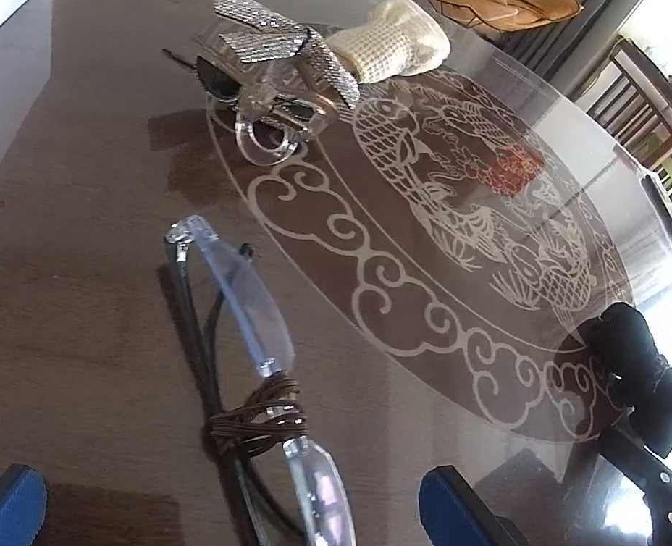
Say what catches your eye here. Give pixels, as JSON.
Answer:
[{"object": "dark glass counter", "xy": [24, 289]}, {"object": "black velvet scrunchie", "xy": [639, 368]}]

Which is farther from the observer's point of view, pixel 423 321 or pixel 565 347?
pixel 565 347

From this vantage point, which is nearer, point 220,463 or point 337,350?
point 220,463

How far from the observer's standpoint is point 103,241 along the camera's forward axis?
0.152 metres

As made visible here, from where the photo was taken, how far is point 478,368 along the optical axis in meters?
0.202

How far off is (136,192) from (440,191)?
17.2cm

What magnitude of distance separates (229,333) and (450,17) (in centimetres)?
207.8

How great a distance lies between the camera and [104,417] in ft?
0.395

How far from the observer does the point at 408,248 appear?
0.221m

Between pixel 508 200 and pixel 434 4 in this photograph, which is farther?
pixel 434 4

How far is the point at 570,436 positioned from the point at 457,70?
1.148 feet

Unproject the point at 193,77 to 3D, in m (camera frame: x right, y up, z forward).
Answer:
(-0.073, 0.113, 0.227)

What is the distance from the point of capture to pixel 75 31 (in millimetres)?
216

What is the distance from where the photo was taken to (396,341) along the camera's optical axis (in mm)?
187

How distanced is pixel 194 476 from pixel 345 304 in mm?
92

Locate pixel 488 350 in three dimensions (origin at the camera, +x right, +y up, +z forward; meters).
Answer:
(0.077, -0.035, 0.212)

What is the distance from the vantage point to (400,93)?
31.5 centimetres

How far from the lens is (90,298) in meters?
0.138
